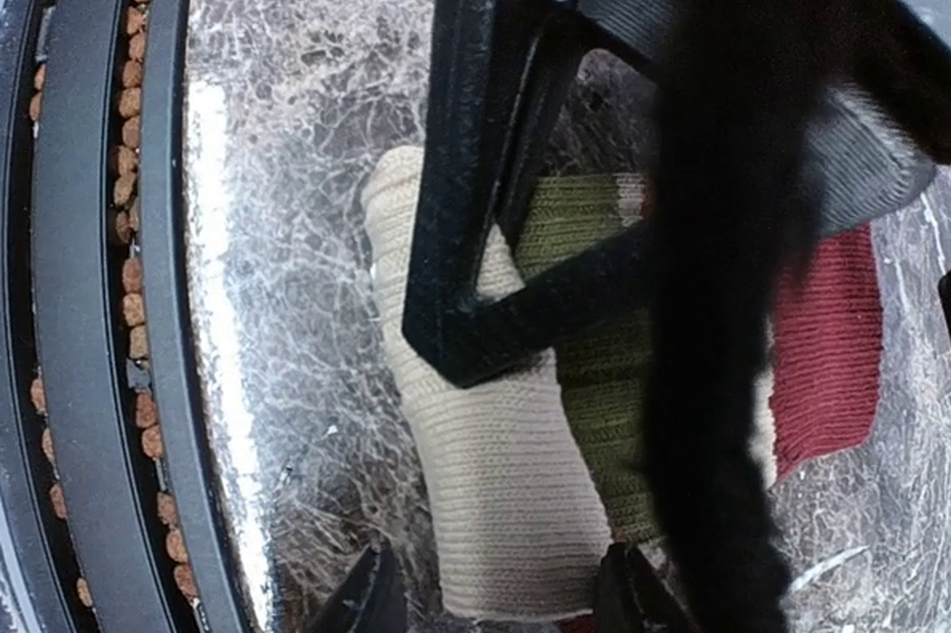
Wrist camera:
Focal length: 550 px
* **side shift to align with the plain tan sock:** 0.3 cm right
* **TCP approach offset of the plain tan sock:** 1.3 cm
